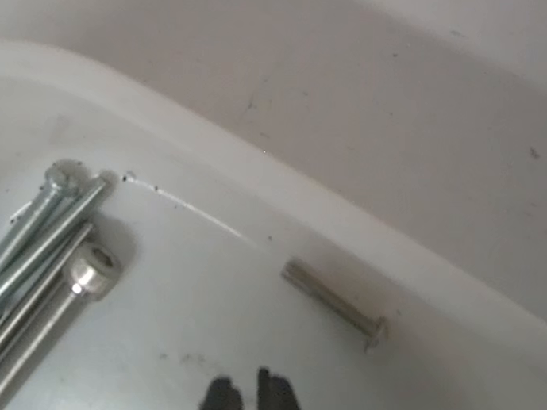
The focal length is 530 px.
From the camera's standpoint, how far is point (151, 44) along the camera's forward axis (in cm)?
13.9

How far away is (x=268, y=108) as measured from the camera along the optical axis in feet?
0.459

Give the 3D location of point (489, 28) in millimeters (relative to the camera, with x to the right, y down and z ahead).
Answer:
(57, -44, 140)

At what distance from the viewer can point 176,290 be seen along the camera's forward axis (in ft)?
0.461

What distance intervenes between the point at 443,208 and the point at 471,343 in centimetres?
3.1

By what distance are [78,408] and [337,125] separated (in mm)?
94

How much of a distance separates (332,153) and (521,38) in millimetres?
57

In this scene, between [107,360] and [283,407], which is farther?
[107,360]

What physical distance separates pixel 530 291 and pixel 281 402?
0.080 meters

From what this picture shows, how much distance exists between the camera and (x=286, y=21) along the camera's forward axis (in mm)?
140

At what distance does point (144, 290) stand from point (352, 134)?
6.5 centimetres

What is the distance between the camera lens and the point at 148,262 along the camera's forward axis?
0.140 m

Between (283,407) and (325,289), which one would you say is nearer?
(283,407)

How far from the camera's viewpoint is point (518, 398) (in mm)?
143

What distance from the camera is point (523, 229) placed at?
142 millimetres

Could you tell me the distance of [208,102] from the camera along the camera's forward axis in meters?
0.140

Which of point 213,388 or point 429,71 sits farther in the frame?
point 429,71

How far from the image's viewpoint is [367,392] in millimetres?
142

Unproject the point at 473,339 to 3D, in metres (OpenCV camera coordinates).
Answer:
(0.048, 0.029, 0.142)

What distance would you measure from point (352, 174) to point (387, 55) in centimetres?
3.1

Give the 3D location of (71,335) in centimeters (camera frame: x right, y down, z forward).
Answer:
(-5.2, 3.0, 14.1)
